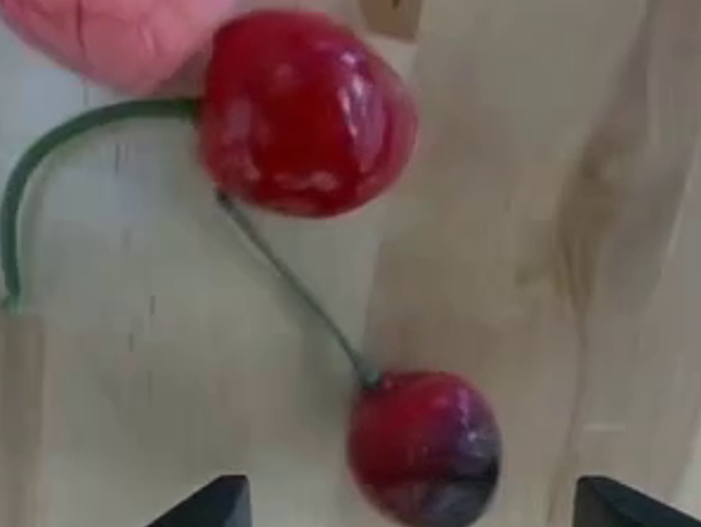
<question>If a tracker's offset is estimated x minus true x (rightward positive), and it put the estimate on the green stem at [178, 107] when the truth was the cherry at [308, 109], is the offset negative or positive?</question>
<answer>negative</answer>
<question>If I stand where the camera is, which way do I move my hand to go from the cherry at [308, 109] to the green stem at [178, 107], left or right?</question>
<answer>left</answer>
